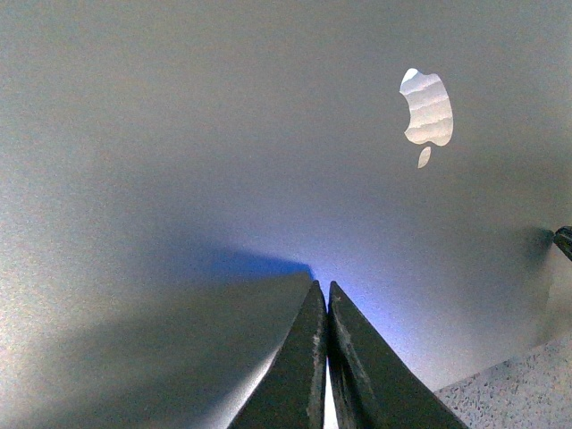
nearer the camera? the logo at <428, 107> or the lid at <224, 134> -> the lid
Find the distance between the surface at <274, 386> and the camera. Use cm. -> 6.2 centimeters
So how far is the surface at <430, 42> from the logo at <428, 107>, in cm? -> 2.5 centimeters
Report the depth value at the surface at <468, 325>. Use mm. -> 152 millimeters
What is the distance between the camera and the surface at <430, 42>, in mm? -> 133 millimeters
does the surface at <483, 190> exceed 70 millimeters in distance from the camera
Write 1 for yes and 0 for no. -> 1
